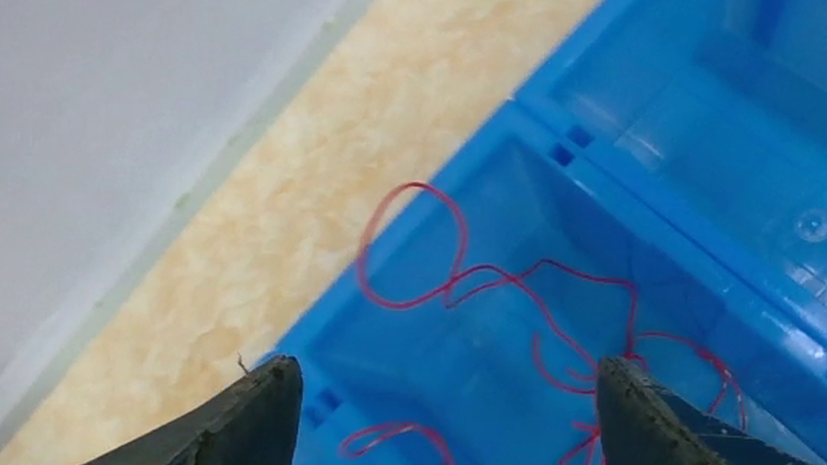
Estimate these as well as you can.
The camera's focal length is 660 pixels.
Question: Tell me the distance from the viewpoint to the blue bin located at column 815, row 81.
Answer: Approximately 35.5 cm.

Question: Q: lateral offset of the blue bin located at column 815, row 81 from the end effector's fingertips.
Answer: Right by 19.9 cm.

